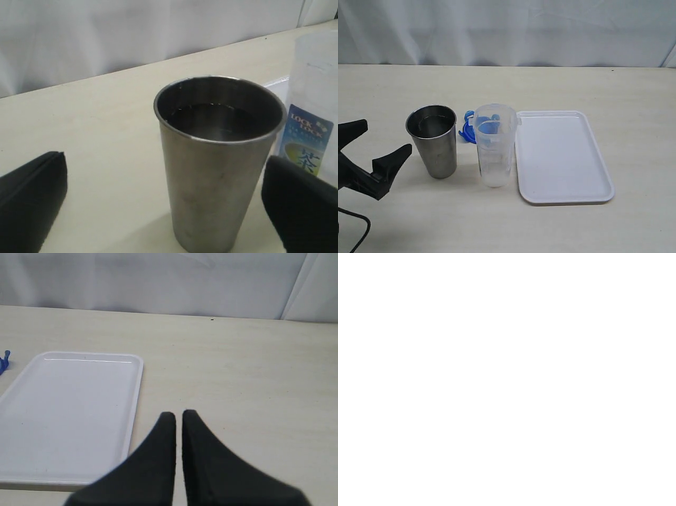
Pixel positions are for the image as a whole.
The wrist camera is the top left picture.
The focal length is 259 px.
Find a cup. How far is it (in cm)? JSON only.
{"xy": [219, 158], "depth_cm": 15.2}
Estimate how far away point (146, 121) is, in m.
0.413
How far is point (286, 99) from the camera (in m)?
0.239
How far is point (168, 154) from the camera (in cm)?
17.5
